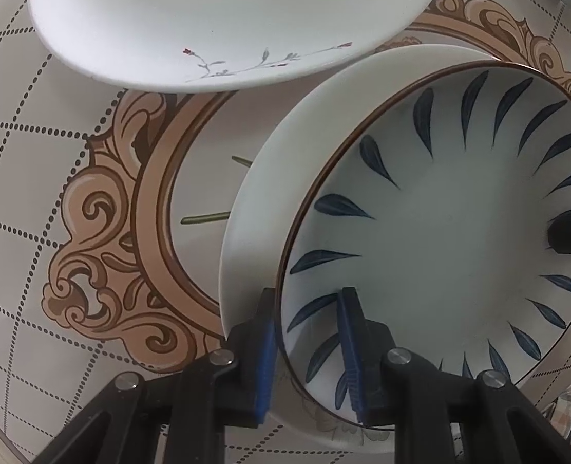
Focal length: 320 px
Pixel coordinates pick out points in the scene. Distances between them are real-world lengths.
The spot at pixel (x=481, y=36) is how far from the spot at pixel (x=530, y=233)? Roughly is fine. Around 0.11 m.
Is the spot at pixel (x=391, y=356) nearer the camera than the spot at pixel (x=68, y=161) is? yes
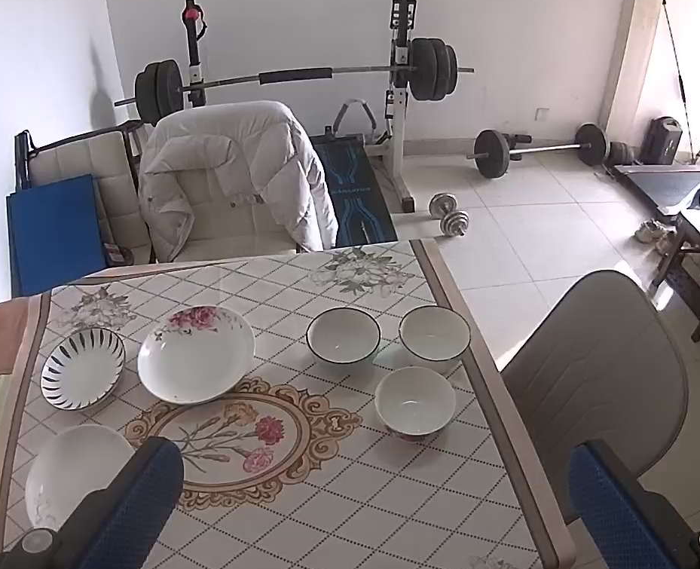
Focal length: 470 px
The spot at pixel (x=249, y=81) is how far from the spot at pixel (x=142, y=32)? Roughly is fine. Around 0.66 m.
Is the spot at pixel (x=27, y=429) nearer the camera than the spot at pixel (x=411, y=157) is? yes
